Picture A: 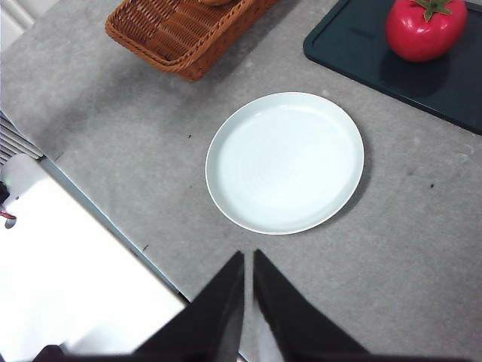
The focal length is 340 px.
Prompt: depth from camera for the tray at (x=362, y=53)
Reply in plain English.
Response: The tray at (x=362, y=53) sits about 44.3 centimetres away.

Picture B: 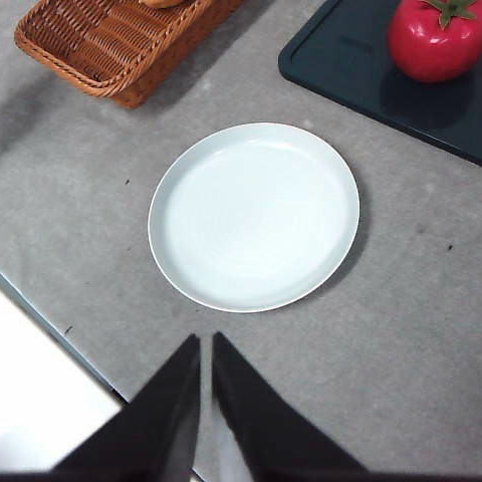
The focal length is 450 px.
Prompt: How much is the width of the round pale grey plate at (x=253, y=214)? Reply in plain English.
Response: Something like 18.6 centimetres.

